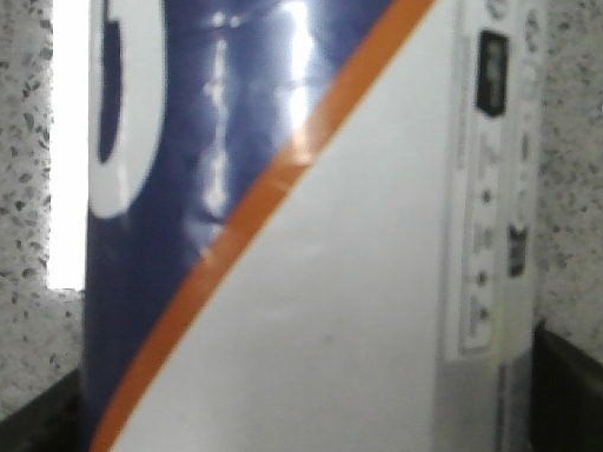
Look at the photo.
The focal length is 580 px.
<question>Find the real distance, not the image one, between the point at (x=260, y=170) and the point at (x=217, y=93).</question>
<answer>1.0 cm</answer>
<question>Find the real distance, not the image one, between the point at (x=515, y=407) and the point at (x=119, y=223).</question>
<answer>6.1 cm</answer>
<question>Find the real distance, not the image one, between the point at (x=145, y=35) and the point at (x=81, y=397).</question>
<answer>4.8 cm</answer>
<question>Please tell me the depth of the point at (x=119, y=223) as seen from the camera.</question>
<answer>7.2 cm</answer>
